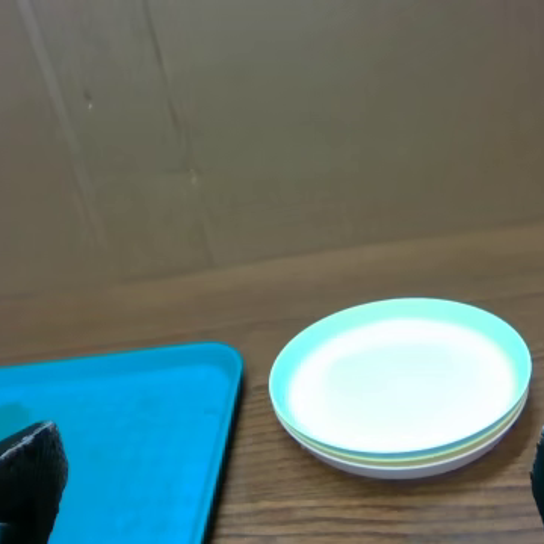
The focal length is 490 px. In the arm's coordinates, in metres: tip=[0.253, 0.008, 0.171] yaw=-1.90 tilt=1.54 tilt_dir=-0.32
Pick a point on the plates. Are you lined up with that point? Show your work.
Plates: at (401, 378)
Spot straight below the gripper: below the picture
Gap right in the picture ≈ 0.047 m
Gap up in the picture ≈ 0.226 m
Picture right, in the arm's axes = (cos(yaw), sin(yaw)) = (cos(-1.90), sin(-1.90)) = (-0.323, -0.946)
Picture up, in the arm's axes = (-sin(yaw), cos(yaw)) = (0.946, -0.323)
Move = gap right × picture right + gap up × picture up = 0.047 × (-0.323, -0.946) + 0.226 × (0.946, -0.323) = (0.199, -0.117) m
Target = tip + move = (0.253, 0.008) + (0.199, -0.117) = (0.452, -0.109) m
Distance to move = √(0.199² + (-0.117)²) = 0.231 m
Lined up (within 0.02 m)? 0.231 ≥ 0.02, so no
